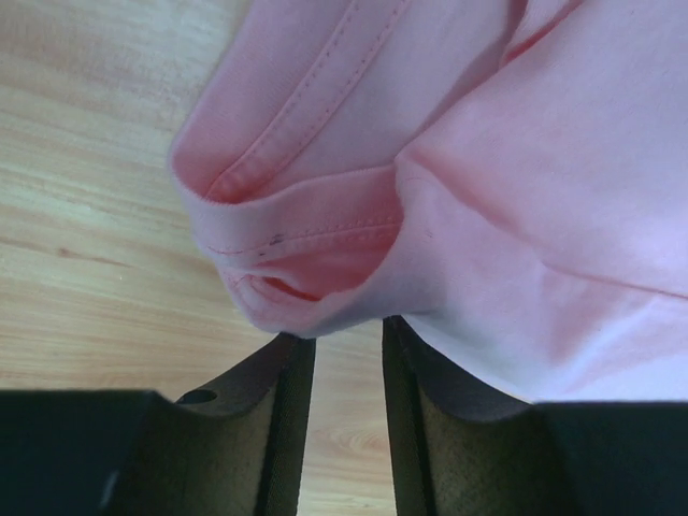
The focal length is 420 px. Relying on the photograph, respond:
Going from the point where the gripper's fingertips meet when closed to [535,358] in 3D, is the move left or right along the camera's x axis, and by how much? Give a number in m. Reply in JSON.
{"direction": "right", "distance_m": 0.062}

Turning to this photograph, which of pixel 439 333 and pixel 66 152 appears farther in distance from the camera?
pixel 439 333

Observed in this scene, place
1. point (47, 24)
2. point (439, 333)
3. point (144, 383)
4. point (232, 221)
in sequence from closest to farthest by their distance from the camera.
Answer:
point (47, 24) → point (232, 221) → point (439, 333) → point (144, 383)

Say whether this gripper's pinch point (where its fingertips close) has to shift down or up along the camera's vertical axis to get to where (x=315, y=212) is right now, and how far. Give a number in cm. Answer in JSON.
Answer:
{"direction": "up", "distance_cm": 3.4}

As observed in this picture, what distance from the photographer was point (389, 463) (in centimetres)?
23.8

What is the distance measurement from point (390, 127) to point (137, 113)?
6.1 centimetres

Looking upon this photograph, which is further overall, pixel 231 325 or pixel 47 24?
pixel 231 325

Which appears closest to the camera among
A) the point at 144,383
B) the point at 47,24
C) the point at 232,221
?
the point at 47,24

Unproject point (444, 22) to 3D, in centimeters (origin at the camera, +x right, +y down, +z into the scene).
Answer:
(2.0, -5.0, 8.7)

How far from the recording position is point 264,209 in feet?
0.370

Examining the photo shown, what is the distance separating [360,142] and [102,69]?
0.200 ft

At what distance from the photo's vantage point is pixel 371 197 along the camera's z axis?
11.3 cm

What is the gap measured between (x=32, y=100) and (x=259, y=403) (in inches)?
3.50

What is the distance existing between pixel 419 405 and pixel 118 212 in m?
0.098

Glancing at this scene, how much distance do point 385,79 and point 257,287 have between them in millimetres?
72

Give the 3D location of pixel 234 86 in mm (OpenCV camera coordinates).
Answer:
(-27, -40, 96)

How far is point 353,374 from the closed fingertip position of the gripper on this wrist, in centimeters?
4.0

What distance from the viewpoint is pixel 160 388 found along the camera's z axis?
0.175 metres

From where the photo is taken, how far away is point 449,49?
0.091 m

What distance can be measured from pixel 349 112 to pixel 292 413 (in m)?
0.069

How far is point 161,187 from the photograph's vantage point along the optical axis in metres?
0.114

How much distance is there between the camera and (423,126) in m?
0.103

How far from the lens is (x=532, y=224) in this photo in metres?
0.119

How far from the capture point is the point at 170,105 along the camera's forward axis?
10.0 cm

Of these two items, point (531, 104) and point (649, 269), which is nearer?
point (531, 104)

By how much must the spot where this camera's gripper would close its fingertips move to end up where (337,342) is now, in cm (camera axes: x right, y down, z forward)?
(-0.4, 1.1, 1.3)

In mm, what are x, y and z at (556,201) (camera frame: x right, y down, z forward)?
(56, -16, 114)
